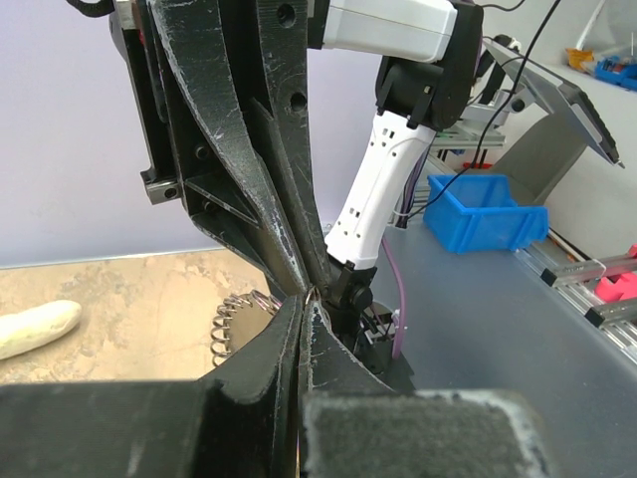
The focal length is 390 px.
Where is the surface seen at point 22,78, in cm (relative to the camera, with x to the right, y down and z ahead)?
(-42.6, -23.1, 54.1)

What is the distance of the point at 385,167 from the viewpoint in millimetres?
462

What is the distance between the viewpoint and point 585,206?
225.5cm

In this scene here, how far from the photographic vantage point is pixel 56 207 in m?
0.657

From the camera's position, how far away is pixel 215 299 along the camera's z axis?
64.2 cm

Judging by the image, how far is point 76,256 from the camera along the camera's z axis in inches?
28.25

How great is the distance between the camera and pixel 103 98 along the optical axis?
585 mm

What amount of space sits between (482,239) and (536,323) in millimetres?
201

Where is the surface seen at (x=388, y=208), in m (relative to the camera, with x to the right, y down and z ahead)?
(0.080, -0.042, 0.490)

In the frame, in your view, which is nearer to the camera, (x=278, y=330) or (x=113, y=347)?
(x=278, y=330)

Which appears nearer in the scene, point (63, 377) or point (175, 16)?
point (175, 16)

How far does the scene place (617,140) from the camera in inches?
81.82

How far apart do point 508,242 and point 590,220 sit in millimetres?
1802

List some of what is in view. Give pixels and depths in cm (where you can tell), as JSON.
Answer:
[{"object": "coils", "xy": [220, 323]}, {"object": "white radish", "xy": [35, 330], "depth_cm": 50.0}]

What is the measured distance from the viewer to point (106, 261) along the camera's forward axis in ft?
2.234

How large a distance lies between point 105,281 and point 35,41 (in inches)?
14.14

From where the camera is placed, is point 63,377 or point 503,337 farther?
point 503,337

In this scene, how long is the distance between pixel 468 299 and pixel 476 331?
80 millimetres
